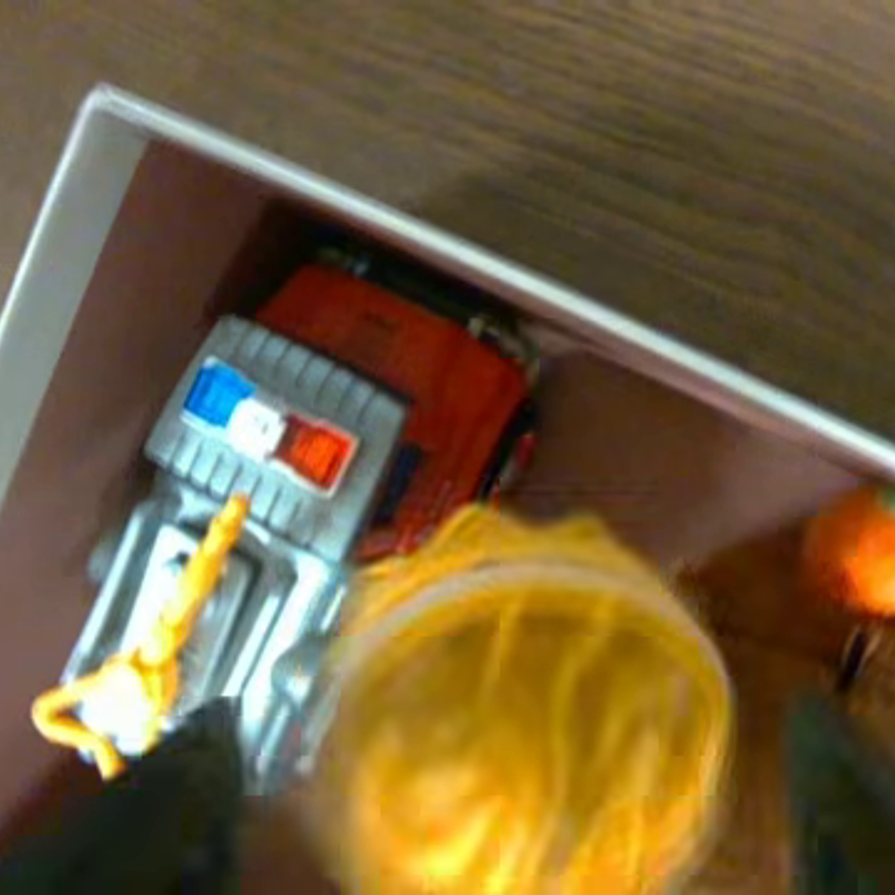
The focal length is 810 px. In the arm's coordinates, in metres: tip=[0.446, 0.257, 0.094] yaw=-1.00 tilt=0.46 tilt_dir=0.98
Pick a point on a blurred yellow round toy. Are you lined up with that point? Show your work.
Blurred yellow round toy: pixel (525, 709)
Spot straight below the gripper: (532, 666)
Error right in the image ≈ -0.001 m
Error up in the image ≈ -0.007 m
Image right, in the arm's axes = (cos(yaw), sin(yaw)) = (cos(-1.00), sin(-1.00)) = (0.540, -0.841)
Image up, in the arm's axes = (-sin(yaw), cos(yaw)) = (0.841, 0.540)
Move = error right × image right + error up × image up = -0.001 × (0.540, -0.841) + (-0.007) × (0.841, 0.540) = (-0.006, -0.003) m
New position = tip + move = (0.446, 0.257) + (-0.006, -0.003) = (0.440, 0.254) m
Length of the move = √((-0.006)² + (-0.003)²) = 0.007 m
Lined up (within 0.02 m)? 0.007 < 0.02, so yes
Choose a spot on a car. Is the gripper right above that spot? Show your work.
Car: pixel (336, 473)
Spot straight below the gripper: (532, 666)
Error right in the image ≈ -0.033 m
Error up in the image ≈ 0.030 m
Image right, in the arm's axes = (cos(yaw), sin(yaw)) = (cos(-1.00), sin(-1.00)) = (0.540, -0.841)
Image up, in the arm's axes = (-sin(yaw), cos(yaw)) = (0.841, 0.540)
Move = error right × image right + error up × image up = -0.033 × (0.540, -0.841) + 0.030 × (0.841, 0.540) = (0.007, 0.044) m
New position = tip + move = (0.446, 0.257) + (0.007, 0.044) = (0.453, 0.301) m
Length of the move = √(0.007² + 0.044²) = 0.045 m
Lined up (within 0.02 m)? 0.045 ≥ 0.02, so no
